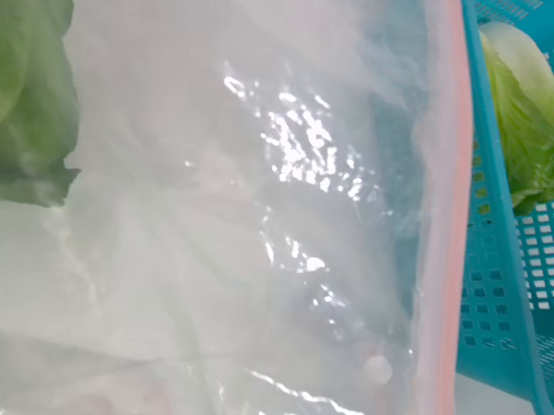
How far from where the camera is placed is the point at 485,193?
0.305 meters

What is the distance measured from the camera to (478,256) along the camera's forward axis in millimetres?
313

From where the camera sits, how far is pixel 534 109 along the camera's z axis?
352 mm

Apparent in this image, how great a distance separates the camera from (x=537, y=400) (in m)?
0.278

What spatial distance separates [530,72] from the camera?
42.7 cm
